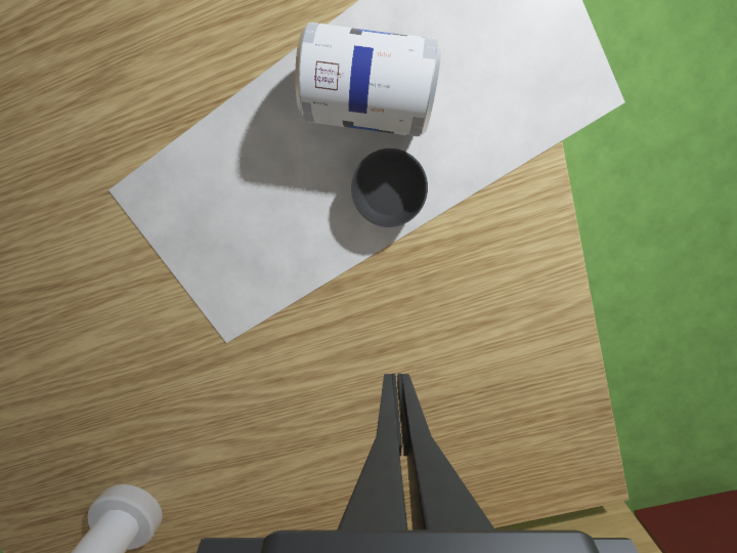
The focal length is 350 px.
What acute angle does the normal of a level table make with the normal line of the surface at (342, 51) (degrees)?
16
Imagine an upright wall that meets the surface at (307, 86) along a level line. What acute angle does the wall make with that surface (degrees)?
64
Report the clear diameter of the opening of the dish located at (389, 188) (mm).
69
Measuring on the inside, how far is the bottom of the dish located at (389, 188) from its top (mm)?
24
